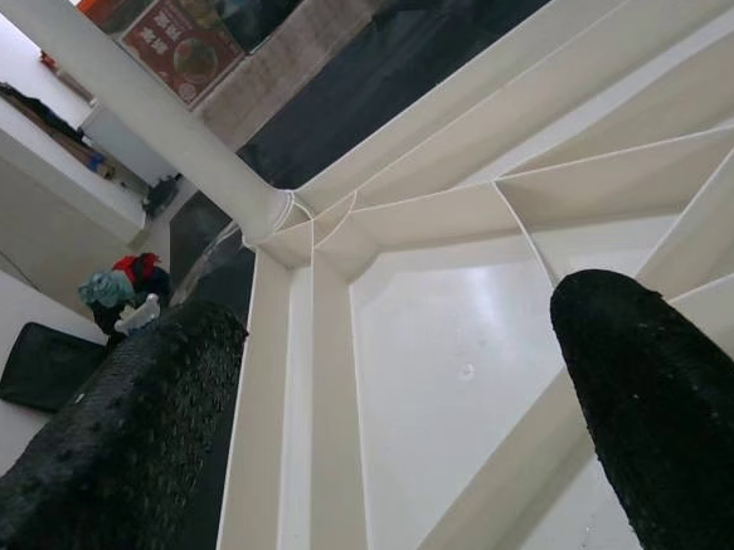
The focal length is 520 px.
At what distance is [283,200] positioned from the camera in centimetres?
34.4

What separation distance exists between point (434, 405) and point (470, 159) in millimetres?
140

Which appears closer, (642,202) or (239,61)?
(642,202)

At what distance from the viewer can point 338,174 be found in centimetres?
33.5

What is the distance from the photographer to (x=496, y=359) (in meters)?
0.200

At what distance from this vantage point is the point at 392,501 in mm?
195

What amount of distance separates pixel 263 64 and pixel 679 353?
1072 millimetres

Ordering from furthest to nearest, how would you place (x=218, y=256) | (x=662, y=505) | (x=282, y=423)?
(x=218, y=256)
(x=282, y=423)
(x=662, y=505)

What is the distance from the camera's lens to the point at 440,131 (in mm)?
283

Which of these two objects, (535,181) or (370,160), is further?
(370,160)

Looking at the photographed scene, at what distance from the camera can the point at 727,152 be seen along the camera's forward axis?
160mm

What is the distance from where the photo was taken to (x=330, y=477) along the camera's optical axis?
20.5 centimetres

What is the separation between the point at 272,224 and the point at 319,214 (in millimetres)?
31

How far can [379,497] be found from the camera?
0.200m

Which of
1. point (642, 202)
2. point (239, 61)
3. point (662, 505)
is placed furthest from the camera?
point (239, 61)

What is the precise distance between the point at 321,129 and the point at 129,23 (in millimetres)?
698

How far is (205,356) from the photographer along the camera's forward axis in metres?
0.083

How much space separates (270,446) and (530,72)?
0.724ft

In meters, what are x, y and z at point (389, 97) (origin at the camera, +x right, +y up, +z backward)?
(0.020, 0.151, -0.435)

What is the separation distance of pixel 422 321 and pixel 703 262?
11.7 cm

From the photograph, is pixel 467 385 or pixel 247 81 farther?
pixel 247 81

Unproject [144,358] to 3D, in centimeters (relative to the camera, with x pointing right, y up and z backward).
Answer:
(-3.1, -1.2, -7.2)

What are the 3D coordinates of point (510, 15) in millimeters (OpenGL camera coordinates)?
(107, 193, -380)
